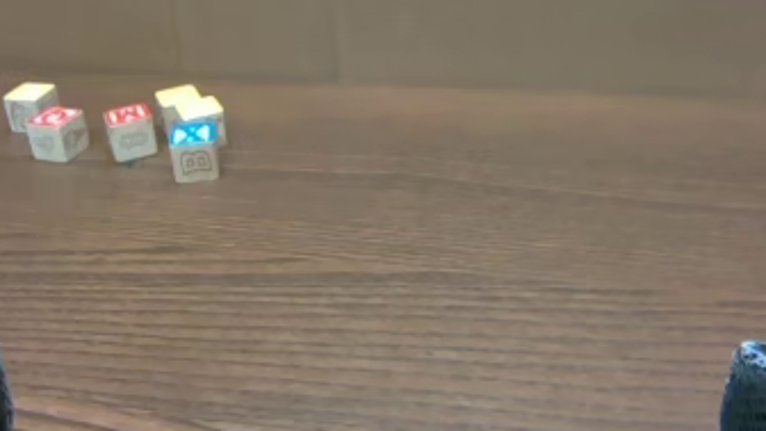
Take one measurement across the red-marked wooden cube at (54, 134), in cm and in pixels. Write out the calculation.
True span ≈ 4.1 cm
Opposite edges: (28, 134), (87, 134)
Apparent span = 87 − 28 = 59 px
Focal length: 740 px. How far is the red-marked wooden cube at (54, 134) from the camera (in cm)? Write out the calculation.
Distance = focal length × true span / apparent span = 740 × 4.1 / 59 = 51.4 cm
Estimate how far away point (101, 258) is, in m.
0.435
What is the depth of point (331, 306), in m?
0.388
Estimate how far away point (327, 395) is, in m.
0.334
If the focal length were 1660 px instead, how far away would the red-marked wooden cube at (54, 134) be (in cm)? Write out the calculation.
Distance = focal length × true span / apparent span = 1660 × 4.1 / 59 = 115.4 cm
